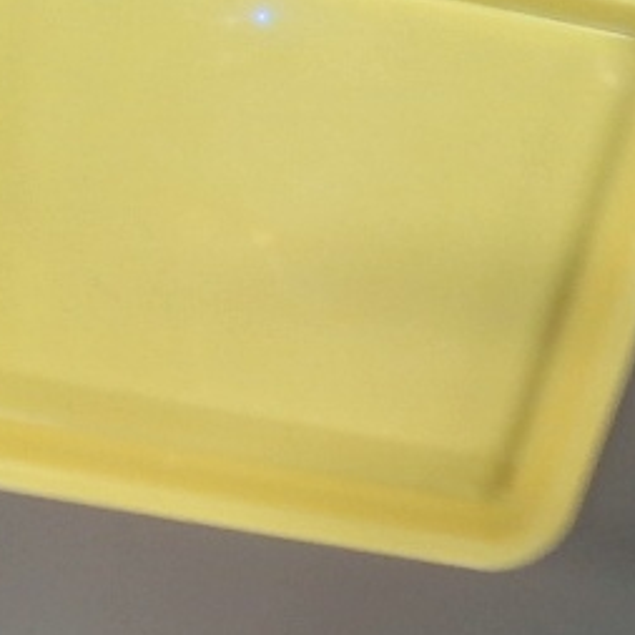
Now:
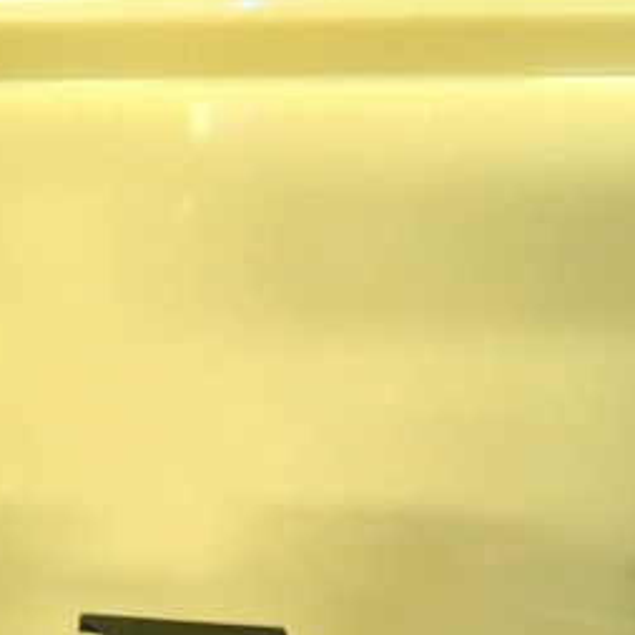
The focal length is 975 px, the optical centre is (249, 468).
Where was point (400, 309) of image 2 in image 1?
[240, 85]
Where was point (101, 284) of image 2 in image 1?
[85, 42]
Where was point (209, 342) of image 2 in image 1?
[138, 86]
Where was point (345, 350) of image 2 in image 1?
[208, 103]
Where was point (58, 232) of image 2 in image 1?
[67, 8]
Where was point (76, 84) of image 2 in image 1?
out of view
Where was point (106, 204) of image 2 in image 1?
out of view
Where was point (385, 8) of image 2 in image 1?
out of view
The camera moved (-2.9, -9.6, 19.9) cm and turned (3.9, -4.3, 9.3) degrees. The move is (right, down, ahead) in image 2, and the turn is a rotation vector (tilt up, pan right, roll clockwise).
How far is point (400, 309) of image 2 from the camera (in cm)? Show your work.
In image 1: (240, 85)
Lens distortion: small
With the camera's turn undone = (240, 85) rotated by (-3.9, 4.3, -9.3) degrees = (257, 160)
Parallax in y = 160 - 309 = -149 px
Pixels from centre = 160 - 468 = -308 px
Depth = (focal length * move down - pixels from centre * move ahead) / parallax = (975 * (-9.6) - (-308) * 19.9) / (-149) = (-9360 - (-6129.2)) / (-149) = -3230.8 / (-149) = 21.7 cm
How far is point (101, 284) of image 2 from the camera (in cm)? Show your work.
In image 1: (85, 42)
Lens distortion: small
With the camera's turn undone = (85, 42) rotated by (-3.9, 4.3, -9.3) degrees = (104, 148)
Parallax in y = 148 - 284 = -136 px
Pixels from centre = 148 - 468 = -320 px
Depth = (focal length * move down - pixels from centre * move ahead) / parallax = (975 * (-9.6) - (-320) * 19.9) / (-136) = (-9360 - (-6368)) / (-136) = -2992 / (-136) = 22.0 cm
